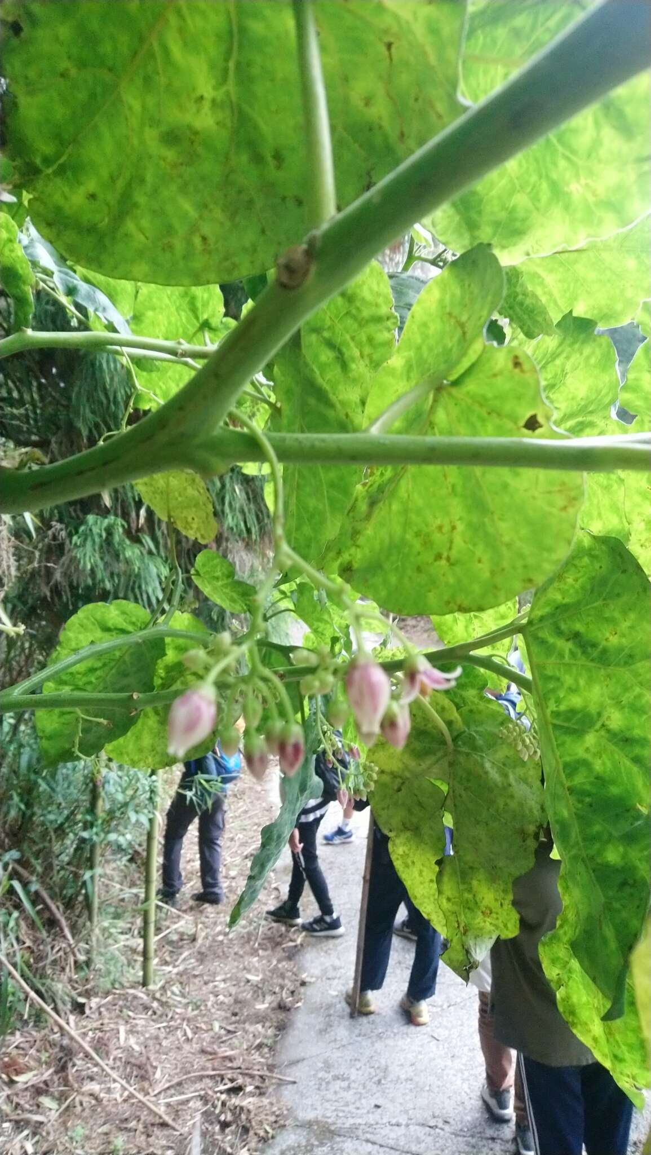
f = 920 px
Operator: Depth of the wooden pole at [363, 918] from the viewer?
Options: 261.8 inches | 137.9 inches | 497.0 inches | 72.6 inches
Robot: 137.9 inches
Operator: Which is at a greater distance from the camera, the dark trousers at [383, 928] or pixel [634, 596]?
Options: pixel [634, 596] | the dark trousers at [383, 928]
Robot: the dark trousers at [383, 928]
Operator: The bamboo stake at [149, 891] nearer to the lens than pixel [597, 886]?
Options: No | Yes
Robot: No
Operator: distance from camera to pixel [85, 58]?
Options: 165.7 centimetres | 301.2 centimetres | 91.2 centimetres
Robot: 91.2 centimetres
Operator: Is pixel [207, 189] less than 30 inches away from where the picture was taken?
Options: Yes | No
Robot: No
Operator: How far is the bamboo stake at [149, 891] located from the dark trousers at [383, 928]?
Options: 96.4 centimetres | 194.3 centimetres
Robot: 96.4 centimetres
